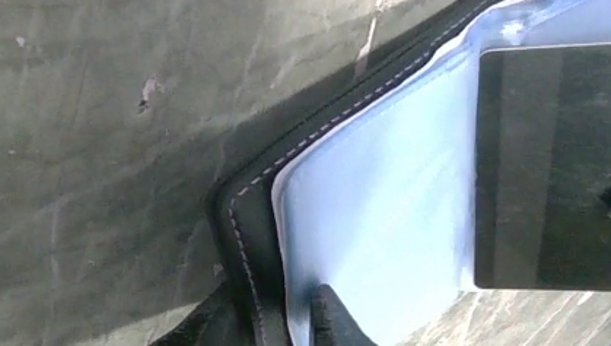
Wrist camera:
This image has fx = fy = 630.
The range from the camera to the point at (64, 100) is 105 millimeters.
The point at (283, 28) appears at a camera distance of 122 millimeters.
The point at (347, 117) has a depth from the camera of 132 millimeters.
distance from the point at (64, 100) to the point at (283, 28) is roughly 42 millimeters
